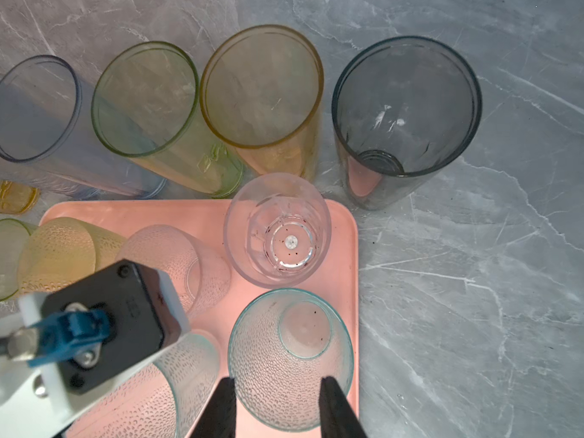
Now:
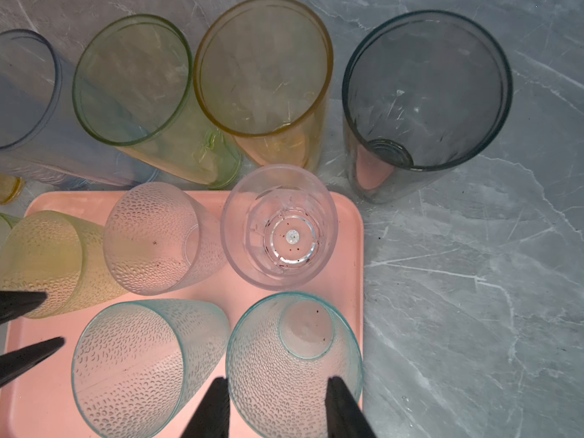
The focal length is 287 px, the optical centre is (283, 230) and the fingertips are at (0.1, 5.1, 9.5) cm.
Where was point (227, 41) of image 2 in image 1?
[230, 63]
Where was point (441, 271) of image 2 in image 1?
[433, 274]
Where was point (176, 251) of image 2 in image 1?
[183, 256]
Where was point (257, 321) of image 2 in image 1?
[257, 319]
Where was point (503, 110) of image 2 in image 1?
[474, 122]
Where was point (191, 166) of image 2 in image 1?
[196, 176]
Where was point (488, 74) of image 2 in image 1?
[462, 91]
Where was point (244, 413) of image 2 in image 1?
[245, 402]
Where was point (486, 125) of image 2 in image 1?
[461, 135]
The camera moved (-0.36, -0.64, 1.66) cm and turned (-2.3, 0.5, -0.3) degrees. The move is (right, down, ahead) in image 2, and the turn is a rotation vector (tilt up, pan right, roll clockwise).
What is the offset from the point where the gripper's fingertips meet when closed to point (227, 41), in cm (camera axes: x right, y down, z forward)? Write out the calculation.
Match in image 1: (230, 63)
Lens distortion: small
Without the rotation = (230, 63) rotated by (2.3, -0.5, 0.3) degrees = (227, 47)
Parallax in y = 47 − 41 = 6 px, too small to triangulate
Depth by eye ≈ 18.0 cm
Right of the camera ≈ -3.5 cm
Down from the camera ≈ -11.0 cm
Offset = (right, down, depth) − fingertips = (-3.5, -11.0, 18.0) − (0.1, 5.1, 9.5) = (-3.6, -16.1, 8.5) cm
Would the fingertips close on that exact spot? no
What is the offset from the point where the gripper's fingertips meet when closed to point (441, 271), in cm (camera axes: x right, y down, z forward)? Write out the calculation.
Match in image 1: (433, 274)
Lens distortion: small, but non-square pixels can throw off triangulation
Depth by eye ≈ 26.6 cm
Right of the camera ≈ 14.7 cm
Down from the camera ≈ 3.5 cm
Offset = (right, down, depth) − fingertips = (14.7, 3.5, 26.6) − (0.1, 5.1, 9.5) = (14.6, -1.6, 17.1) cm
Would the fingertips close on that exact spot? no
